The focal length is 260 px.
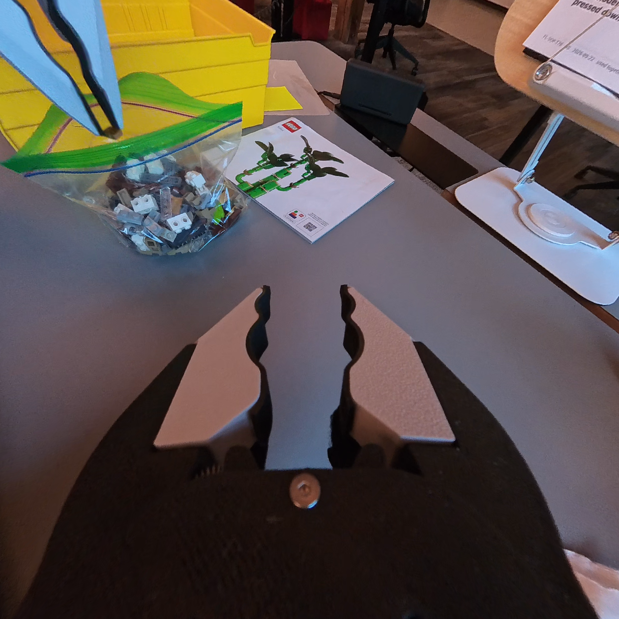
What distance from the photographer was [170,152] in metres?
0.177

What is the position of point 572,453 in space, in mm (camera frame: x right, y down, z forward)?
(208, 114, 206)

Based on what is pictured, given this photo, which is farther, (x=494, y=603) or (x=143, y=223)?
(x=143, y=223)

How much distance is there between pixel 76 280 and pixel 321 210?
0.816 feet

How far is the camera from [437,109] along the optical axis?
2.232m

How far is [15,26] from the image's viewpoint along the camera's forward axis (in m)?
0.120

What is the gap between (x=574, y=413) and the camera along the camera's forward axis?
0.222 m

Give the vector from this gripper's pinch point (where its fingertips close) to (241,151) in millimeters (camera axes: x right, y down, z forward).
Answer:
(-88, -196, 191)

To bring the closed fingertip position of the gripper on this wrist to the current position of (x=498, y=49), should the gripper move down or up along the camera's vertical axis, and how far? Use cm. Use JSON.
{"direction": "up", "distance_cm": 25.2}

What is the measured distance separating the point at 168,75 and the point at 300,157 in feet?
0.542

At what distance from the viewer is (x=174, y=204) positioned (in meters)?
0.213

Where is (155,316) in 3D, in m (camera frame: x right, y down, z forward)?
(-0.127, 0.006, 0.215)

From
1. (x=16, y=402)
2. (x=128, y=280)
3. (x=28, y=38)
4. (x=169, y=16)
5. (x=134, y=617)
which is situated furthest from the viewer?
(x=169, y=16)

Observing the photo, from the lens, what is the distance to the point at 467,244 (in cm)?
31.5

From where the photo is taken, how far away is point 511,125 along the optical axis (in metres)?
2.281

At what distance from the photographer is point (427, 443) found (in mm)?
62

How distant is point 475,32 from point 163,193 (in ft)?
18.121

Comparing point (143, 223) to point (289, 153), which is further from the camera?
point (289, 153)

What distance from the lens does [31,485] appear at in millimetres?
152

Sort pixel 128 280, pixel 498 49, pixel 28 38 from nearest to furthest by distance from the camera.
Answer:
pixel 28 38
pixel 128 280
pixel 498 49

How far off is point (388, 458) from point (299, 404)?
137 mm

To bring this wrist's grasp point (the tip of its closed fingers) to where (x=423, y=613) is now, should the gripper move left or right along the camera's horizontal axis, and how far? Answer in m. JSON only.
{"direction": "right", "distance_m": 0.018}

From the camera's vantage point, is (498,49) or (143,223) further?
(498,49)

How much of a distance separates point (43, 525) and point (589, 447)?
0.380 m

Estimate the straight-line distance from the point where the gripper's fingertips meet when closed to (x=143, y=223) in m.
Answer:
0.150

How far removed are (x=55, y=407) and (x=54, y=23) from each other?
8.72 inches

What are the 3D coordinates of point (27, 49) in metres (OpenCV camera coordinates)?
(-0.135, -0.125, 0.124)
